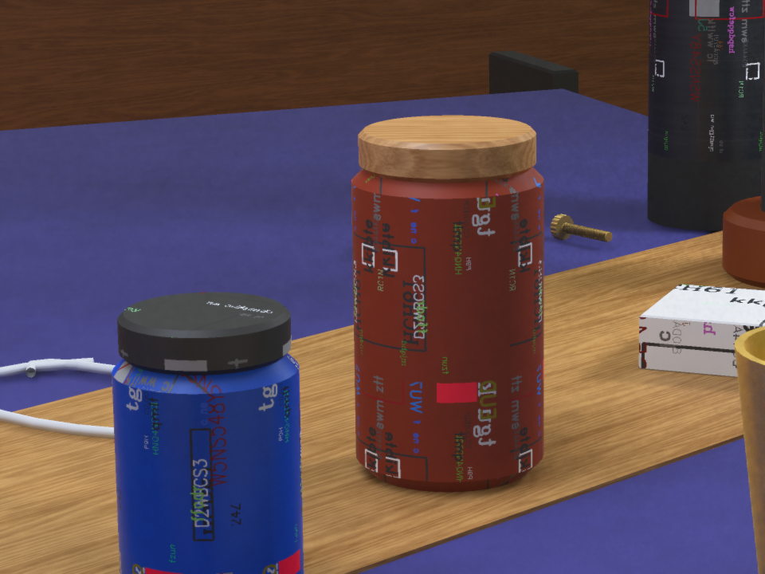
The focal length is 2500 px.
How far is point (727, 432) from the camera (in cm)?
103.7
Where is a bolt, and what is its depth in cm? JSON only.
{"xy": [567, 228], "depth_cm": 140.8}
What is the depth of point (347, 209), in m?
1.510
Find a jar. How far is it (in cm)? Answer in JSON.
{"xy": [207, 437], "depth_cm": 81.0}
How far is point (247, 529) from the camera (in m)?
0.821
